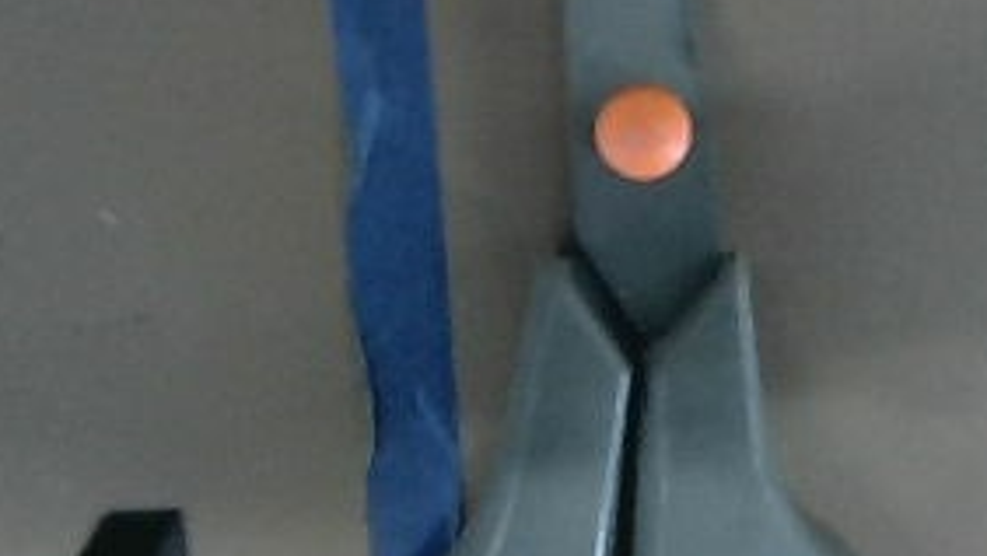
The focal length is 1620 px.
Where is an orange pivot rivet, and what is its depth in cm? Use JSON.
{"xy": [642, 138], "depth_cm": 17.0}
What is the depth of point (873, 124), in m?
0.178
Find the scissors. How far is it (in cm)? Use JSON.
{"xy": [631, 442], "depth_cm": 18.0}
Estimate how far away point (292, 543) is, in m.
0.182
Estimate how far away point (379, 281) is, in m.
0.177
